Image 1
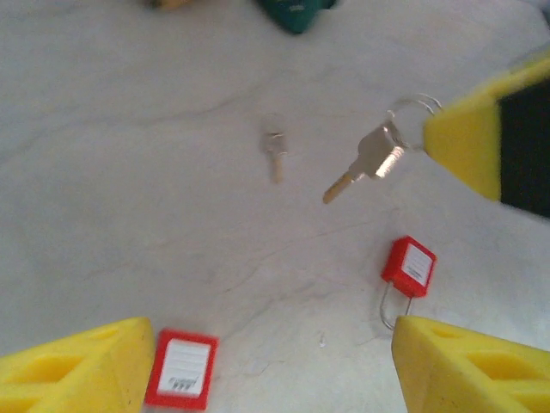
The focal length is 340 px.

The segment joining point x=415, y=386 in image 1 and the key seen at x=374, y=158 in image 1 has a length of 0.097 meters.
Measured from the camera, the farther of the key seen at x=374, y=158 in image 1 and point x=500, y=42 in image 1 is point x=500, y=42 in image 1.
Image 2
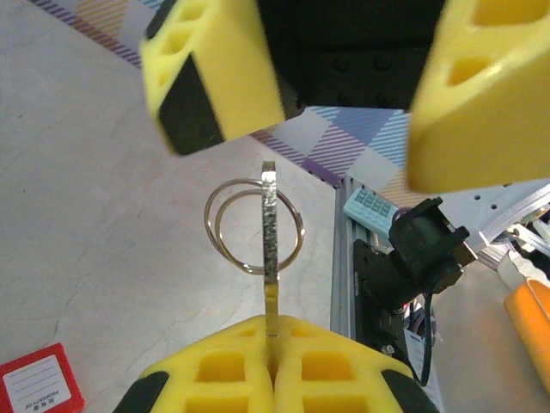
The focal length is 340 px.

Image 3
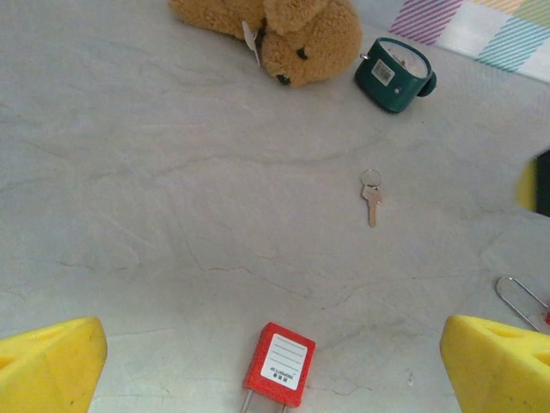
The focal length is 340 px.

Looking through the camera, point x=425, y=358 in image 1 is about 0.076 meters away.
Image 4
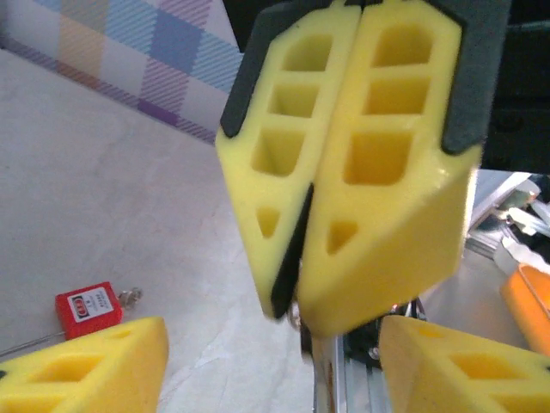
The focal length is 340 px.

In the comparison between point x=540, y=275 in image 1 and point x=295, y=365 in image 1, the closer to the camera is point x=295, y=365 in image 1.
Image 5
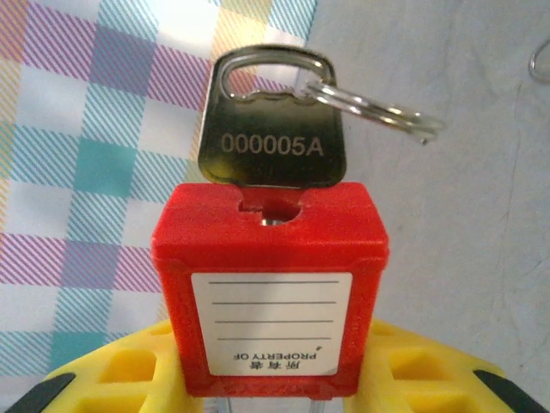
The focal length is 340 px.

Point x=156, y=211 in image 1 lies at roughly 0.261 meters from the camera.
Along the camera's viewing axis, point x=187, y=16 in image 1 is 0.336 meters out.
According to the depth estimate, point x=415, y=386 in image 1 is 0.081 meters from the camera.
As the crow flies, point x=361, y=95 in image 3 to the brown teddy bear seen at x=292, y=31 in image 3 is 0.137 meters.
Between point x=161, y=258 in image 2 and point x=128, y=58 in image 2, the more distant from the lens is point x=128, y=58 in image 2.
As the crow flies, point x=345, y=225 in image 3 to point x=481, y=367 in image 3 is 0.258 meters.
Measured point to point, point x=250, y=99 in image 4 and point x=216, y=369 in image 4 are 0.306 meters apart.
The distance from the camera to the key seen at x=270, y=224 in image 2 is 0.064 meters.
